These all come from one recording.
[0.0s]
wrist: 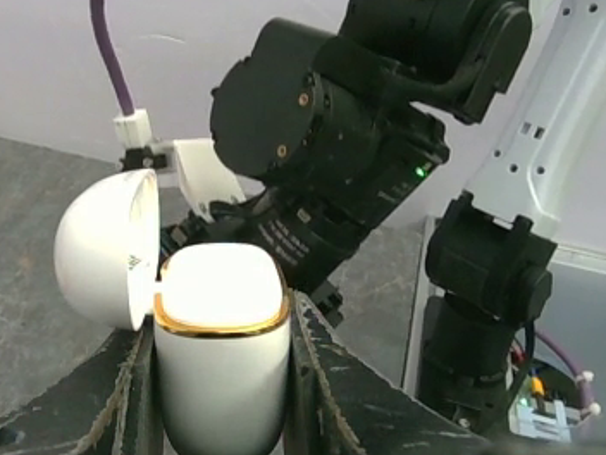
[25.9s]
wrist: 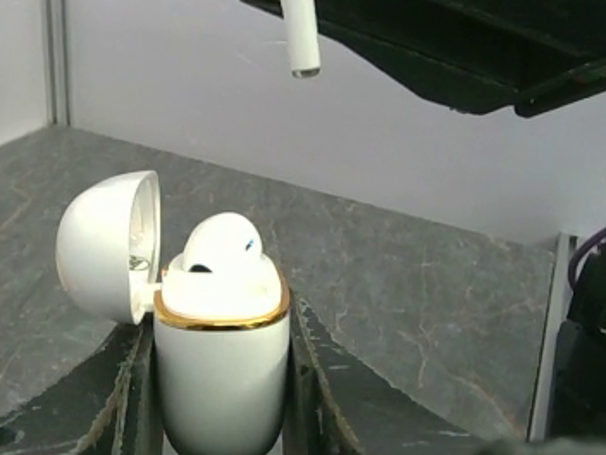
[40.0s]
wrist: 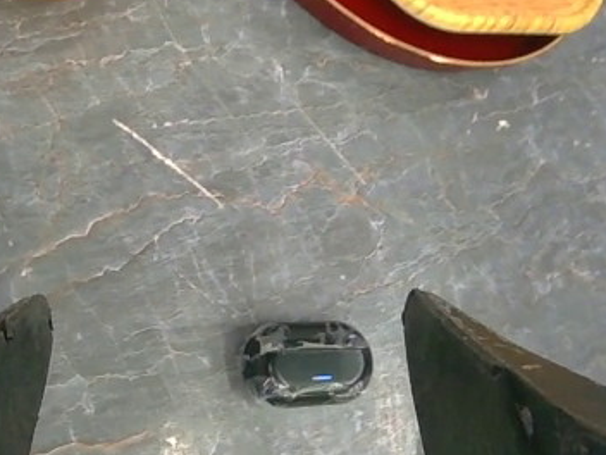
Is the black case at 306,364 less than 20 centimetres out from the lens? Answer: no
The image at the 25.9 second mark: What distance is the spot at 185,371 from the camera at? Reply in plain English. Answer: Along the camera's viewing axis, the spot at 185,371 is 10.4 centimetres out.
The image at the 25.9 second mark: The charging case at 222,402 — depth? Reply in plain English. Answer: From where the picture was taken, the charging case at 222,402 is about 10.4 centimetres away.
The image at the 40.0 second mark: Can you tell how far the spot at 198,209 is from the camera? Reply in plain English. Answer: Seen from the camera, the spot at 198,209 lies at a depth of 33.5 centimetres.
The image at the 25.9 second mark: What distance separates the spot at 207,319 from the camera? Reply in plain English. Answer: The spot at 207,319 has a depth from the camera of 10.2 centimetres.
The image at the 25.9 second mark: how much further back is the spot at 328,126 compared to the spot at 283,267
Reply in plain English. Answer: Relative to the camera, the spot at 328,126 is deeper than the spot at 283,267 by 17.7 centimetres.
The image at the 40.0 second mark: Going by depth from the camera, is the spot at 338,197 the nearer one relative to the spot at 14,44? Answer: no
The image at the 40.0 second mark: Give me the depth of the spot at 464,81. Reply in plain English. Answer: The distance from the camera to the spot at 464,81 is 44.5 centimetres.
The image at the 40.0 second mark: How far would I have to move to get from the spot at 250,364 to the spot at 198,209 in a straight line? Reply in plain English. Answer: Going straight from the spot at 250,364 to the spot at 198,209 covers 8.1 centimetres.
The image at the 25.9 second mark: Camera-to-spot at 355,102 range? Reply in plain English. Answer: In camera coordinates, the spot at 355,102 has a depth of 84.0 centimetres.
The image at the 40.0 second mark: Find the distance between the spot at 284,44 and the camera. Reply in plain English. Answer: The photo places the spot at 284,44 at a depth of 38.5 centimetres.
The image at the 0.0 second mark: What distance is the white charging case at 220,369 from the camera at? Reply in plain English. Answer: The distance from the camera to the white charging case at 220,369 comes out to 10.2 centimetres.
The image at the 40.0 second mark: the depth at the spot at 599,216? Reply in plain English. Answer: The z-distance from the camera to the spot at 599,216 is 47.2 centimetres.
